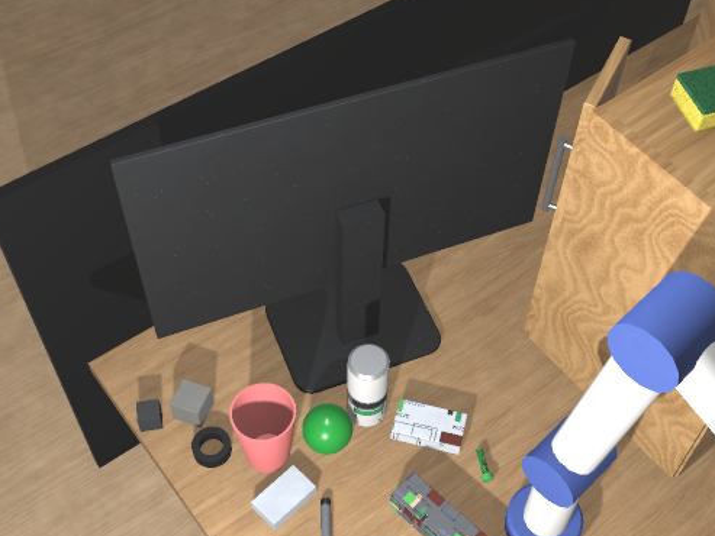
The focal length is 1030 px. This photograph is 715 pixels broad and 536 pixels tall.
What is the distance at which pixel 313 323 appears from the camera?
1473 mm

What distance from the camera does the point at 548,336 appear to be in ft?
4.678

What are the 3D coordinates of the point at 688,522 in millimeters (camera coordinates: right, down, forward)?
(426, 328, 1313)

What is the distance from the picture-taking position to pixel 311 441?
132.6 centimetres

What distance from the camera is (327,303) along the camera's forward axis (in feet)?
4.899

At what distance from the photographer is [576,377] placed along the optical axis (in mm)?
1420

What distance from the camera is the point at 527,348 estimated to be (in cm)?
146.4

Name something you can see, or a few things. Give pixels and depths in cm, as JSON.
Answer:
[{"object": "can", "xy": [367, 384], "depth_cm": 129.1}, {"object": "block", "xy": [150, 415], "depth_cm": 136.3}]

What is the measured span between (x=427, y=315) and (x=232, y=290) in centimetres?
32.0

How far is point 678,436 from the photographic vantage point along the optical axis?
1285 mm

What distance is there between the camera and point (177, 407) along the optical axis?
1.360 metres

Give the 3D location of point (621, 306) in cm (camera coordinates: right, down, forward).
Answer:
(32.1, 4.7, 124.2)

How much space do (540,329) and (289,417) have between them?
1.241 ft
